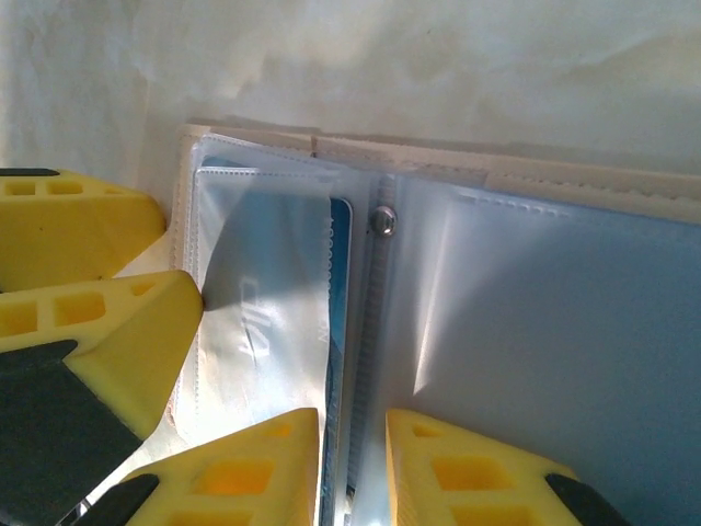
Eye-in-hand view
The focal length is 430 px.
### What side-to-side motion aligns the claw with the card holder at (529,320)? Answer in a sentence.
Seen from the wrist camera, the card holder at (529,320) is offset from the fingertips by 0.031m right.

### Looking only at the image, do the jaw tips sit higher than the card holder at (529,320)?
No.

